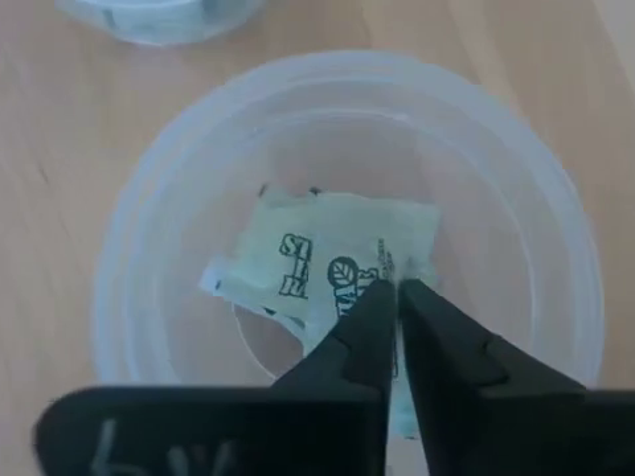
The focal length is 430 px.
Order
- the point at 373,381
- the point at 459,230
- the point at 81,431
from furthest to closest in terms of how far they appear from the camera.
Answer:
1. the point at 459,230
2. the point at 373,381
3. the point at 81,431

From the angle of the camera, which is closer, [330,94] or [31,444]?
[31,444]

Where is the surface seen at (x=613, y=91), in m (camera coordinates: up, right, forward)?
(0.057, 0.115, 0.156)

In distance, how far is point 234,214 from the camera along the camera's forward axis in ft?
0.439

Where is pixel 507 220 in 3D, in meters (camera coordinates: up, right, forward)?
(0.006, 0.064, 0.139)

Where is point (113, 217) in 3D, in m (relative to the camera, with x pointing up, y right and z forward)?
(0.006, -0.061, 0.133)

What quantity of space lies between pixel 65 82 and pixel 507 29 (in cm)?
15.5

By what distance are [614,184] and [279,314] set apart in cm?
13.1

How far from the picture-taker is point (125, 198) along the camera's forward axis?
134 millimetres

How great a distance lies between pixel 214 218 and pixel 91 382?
0.058 meters

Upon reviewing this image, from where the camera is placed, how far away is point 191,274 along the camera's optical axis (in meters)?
0.130

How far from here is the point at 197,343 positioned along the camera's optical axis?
0.128 m

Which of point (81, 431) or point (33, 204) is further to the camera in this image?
point (33, 204)

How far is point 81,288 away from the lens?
13.0cm

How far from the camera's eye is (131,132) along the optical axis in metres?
0.138

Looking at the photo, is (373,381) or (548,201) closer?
(373,381)

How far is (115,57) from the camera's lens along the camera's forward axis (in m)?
0.142

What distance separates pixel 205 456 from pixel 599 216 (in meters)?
0.161

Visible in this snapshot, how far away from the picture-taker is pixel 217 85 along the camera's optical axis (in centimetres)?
14.3

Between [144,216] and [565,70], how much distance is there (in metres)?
0.159

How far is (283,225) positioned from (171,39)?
2.95 inches

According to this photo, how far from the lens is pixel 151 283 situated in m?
0.128

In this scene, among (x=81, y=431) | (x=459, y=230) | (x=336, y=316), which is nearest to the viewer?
(x=81, y=431)
